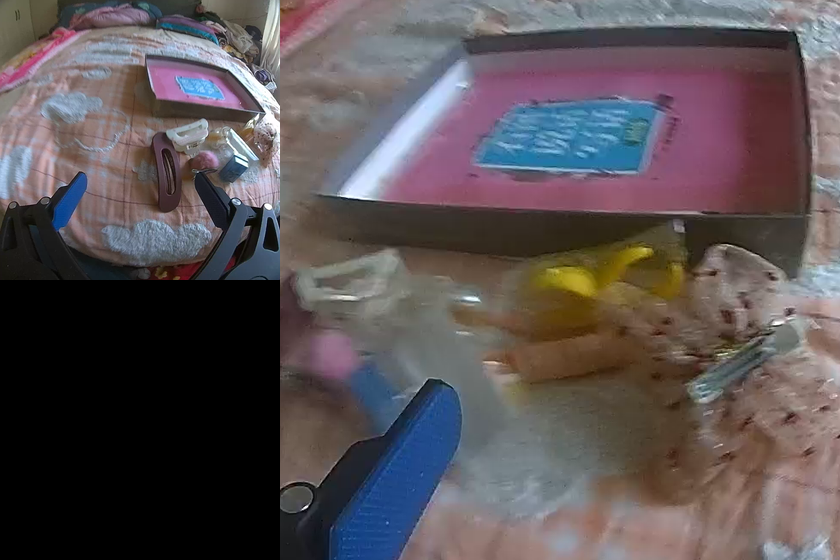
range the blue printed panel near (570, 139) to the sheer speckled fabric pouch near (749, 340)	21.6 cm
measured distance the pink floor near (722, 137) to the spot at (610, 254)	14.7 cm
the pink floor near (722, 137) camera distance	32.6 cm
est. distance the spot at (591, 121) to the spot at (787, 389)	24.8 cm
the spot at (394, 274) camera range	28.4 cm
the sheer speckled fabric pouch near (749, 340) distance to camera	18.9 cm
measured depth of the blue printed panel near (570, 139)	35.6 cm
